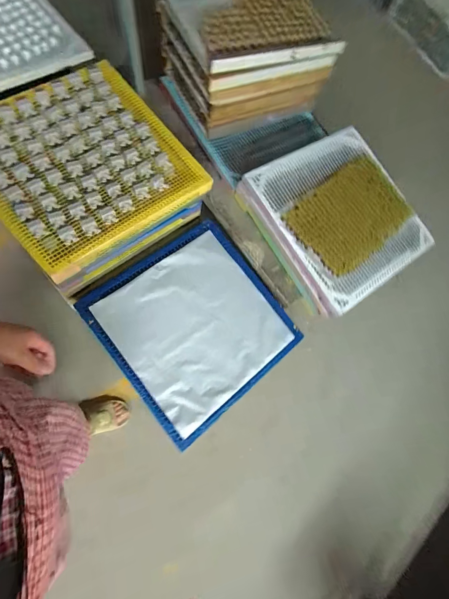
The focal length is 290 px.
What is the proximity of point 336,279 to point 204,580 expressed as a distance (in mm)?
1261

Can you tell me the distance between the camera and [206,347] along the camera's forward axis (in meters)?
1.033

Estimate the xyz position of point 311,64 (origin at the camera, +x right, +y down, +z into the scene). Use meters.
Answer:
(0.343, -0.923, 1.120)

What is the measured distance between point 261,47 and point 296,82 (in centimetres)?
20.7

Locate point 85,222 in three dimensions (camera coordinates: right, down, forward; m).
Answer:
(-0.427, -0.237, 0.874)

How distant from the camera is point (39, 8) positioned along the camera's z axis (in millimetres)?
1060

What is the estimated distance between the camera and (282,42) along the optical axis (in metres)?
1.046

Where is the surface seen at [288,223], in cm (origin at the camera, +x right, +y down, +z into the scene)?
(23.3, -27.6, 103.9)

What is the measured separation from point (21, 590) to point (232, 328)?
2.872ft

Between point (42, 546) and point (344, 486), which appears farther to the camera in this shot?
point (344, 486)

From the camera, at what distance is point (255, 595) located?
123.2 cm

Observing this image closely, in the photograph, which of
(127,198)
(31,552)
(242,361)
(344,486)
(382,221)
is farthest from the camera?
(344,486)

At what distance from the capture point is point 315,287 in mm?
1104

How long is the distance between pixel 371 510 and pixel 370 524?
1.94 inches

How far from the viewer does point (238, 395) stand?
3.367ft

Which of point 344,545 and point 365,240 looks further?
point 344,545

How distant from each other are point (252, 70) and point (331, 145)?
412 millimetres

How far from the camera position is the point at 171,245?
1119 mm

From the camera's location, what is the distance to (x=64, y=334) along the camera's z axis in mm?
1009

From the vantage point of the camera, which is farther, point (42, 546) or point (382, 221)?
point (382, 221)

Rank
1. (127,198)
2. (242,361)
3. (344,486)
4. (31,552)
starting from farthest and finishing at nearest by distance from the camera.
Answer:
(344,486), (242,361), (127,198), (31,552)

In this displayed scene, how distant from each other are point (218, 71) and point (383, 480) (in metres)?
1.803

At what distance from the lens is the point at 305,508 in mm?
1346
